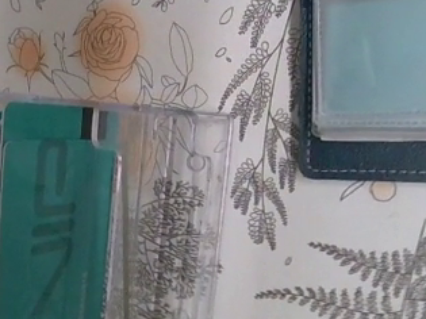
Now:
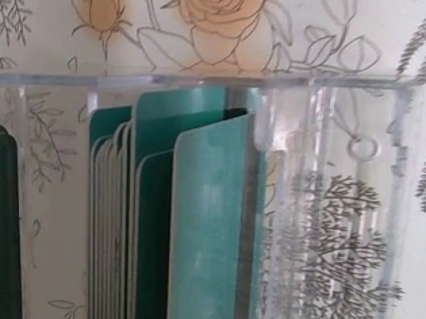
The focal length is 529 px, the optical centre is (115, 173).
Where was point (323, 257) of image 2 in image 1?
[170, 241]
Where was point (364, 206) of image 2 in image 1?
[197, 203]
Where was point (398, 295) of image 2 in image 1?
[219, 270]
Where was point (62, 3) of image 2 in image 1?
[1, 48]
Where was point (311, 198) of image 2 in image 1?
[163, 197]
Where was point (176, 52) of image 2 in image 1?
[77, 88]
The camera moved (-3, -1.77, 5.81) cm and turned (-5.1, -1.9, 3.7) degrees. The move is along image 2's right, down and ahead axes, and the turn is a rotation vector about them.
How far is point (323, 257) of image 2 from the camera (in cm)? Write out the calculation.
Match in image 1: (170, 241)
Lens distortion: small
Without the rotation = (170, 241) rotated by (5.1, 1.9, -3.7) degrees = (190, 190)
Parallax in x = 190 - 323 = -133 px
Pixels from centre = 190 - 115 = 75 px
Depth = (focal length · move right - pixels from centre · move ahead) / parallax = (529 · (-3) - 75 · 5.81) / (-133) = (-1587 - 435.75) / (-133) = -2022.75 / (-133) = 15.2 cm
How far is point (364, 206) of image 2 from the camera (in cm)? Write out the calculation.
Match in image 1: (197, 203)
Lens distortion: small
Without the rotation = (197, 203) rotated by (5.1, 1.9, -3.7) degrees = (215, 150)
Parallax in x = 215 - 364 = -149 px
Pixels from centre = 215 - 115 = 100 px
Depth = (focal length · move right - pixels from centre · move ahead) / parallax = (529 · (-3) - 100 · 5.81) / (-149) = (-1587 - 581) / (-149) = -2168 / (-149) = 14.6 cm
